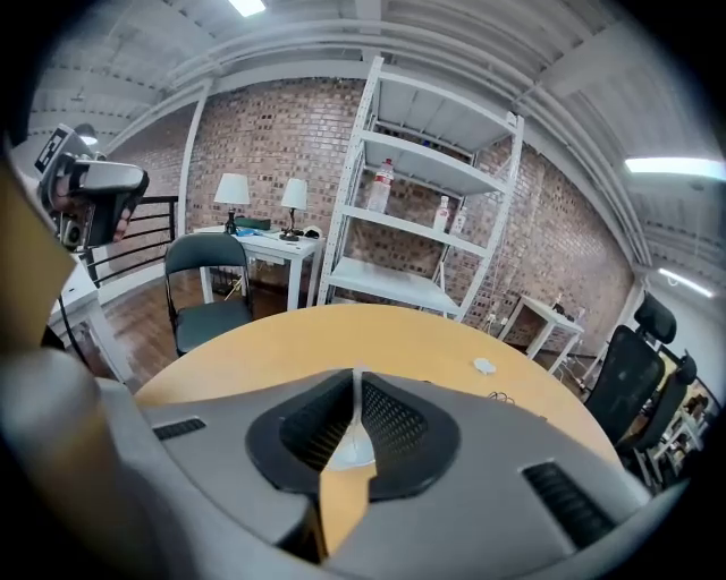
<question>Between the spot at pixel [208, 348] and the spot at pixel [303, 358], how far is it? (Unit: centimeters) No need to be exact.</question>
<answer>~16 cm</answer>
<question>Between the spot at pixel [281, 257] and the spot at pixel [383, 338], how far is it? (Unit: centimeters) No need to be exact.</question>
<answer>~76 cm</answer>
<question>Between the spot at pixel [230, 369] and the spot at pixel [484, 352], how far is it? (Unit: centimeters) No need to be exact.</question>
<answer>~56 cm</answer>
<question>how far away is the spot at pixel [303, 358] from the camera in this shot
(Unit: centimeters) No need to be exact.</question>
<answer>~27 cm</answer>
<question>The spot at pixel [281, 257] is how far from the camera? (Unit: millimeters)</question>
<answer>~881 mm</answer>
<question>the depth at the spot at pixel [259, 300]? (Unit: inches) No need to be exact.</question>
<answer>~65 in</answer>
